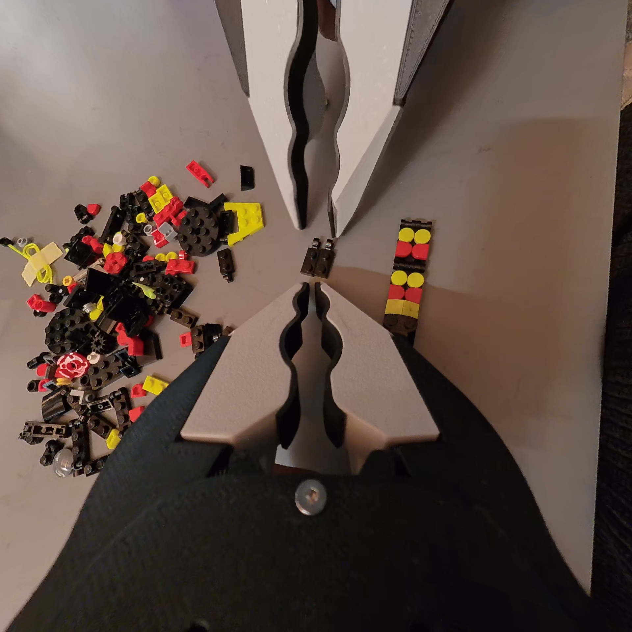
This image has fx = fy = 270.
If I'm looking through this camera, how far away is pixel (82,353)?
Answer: 6.6 inches
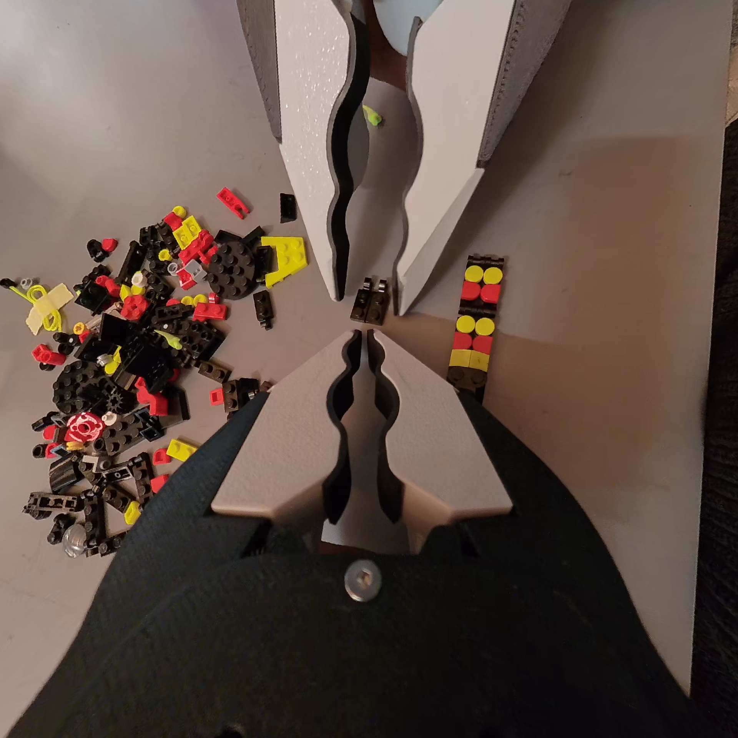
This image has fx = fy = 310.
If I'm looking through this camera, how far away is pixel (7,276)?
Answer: 8.4 inches
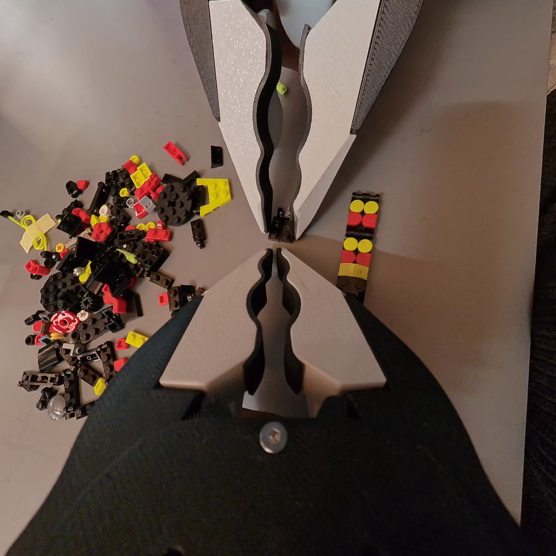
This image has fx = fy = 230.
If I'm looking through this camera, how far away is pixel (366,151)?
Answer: 6.2 inches
